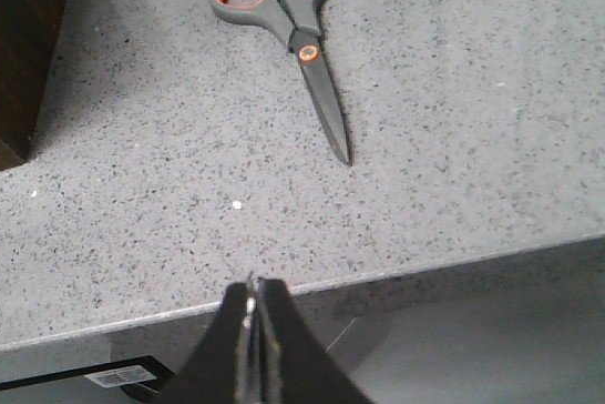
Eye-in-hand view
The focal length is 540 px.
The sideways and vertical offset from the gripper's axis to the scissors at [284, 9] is twenty-two millimetres right and forty-six millimetres up.
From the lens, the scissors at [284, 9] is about three hundred fifty-three millimetres away.
